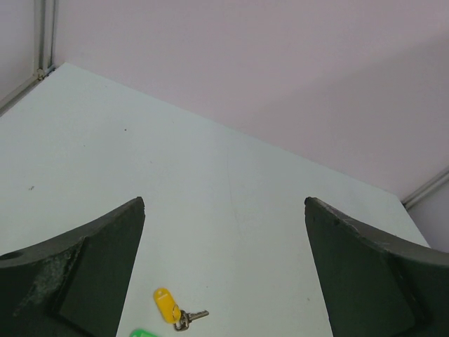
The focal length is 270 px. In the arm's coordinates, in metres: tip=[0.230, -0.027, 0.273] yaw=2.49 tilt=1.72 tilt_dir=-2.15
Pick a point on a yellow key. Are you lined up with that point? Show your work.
Yellow key: at (170, 312)
Where the gripper would land if it went straight down: below the image
Gap right in the image ≈ 0.043 m
Gap up in the image ≈ 0.047 m
Image right, in the arm's axes = (cos(yaw), sin(yaw)) = (cos(2.49), sin(2.49)) = (-0.795, 0.606)
Image up, in the arm's axes = (-sin(yaw), cos(yaw)) = (-0.606, -0.795)
Move = gap right × image right + gap up × image up = 0.043 × (-0.795, 0.606) + 0.047 × (-0.606, -0.795) = (-0.063, -0.011) m
Goal = tip + move = (0.230, -0.027) + (-0.063, -0.011) = (0.167, -0.038) m
Distance to move = √((-0.063)² + (-0.011)²) = 0.064 m
Lined up (within 0.02 m)? 0.064 ≥ 0.02, so no
